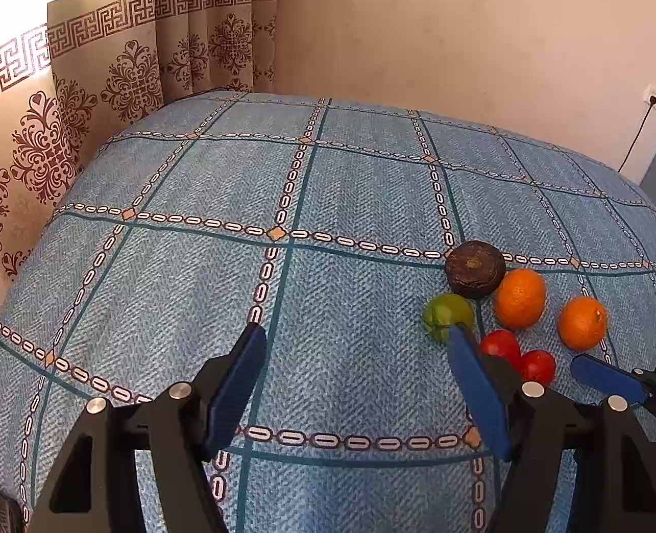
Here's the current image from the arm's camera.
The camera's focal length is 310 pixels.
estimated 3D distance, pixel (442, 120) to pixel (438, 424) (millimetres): 398
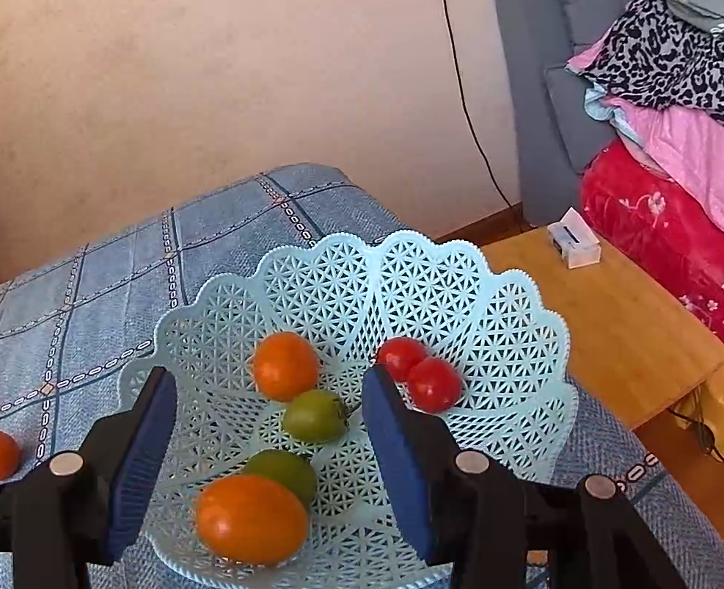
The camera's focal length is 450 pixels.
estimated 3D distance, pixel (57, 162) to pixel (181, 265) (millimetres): 864
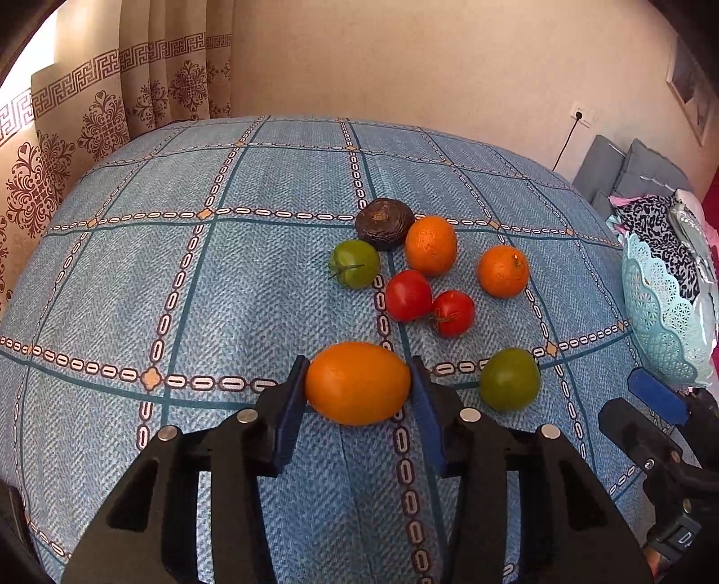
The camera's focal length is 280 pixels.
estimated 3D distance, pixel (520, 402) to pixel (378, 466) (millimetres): 78
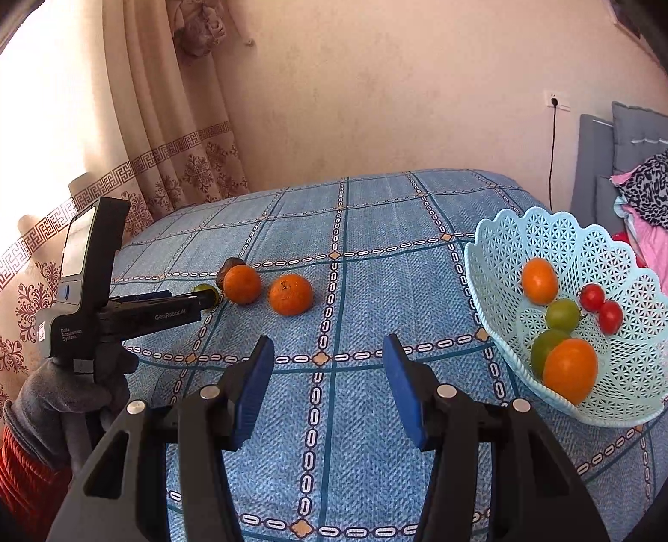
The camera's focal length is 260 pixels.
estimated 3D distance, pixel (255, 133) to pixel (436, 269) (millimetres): 1092
